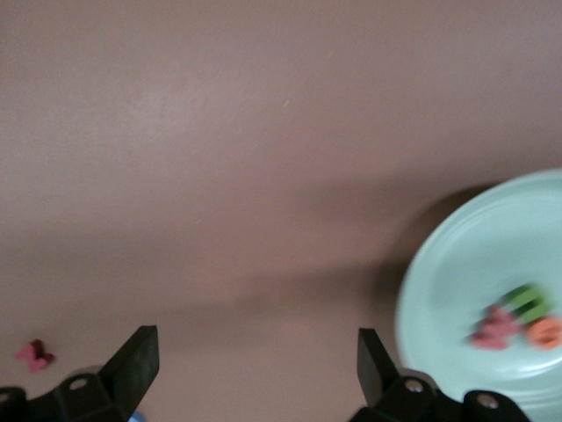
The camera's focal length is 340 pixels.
[request] Depth to the green plate at (474, 290), please.
[reply] About 252 mm.
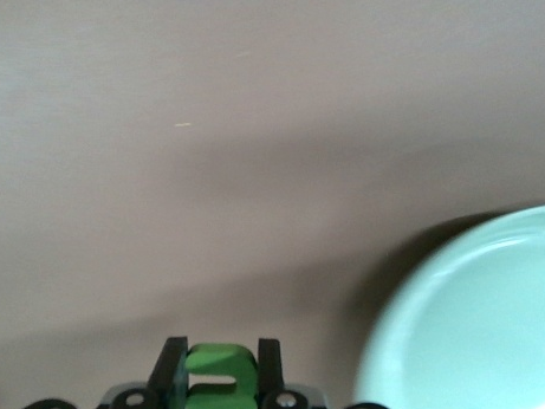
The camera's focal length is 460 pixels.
[request] Depth to the spot at (82, 388), please.
[reply] About 241 mm.
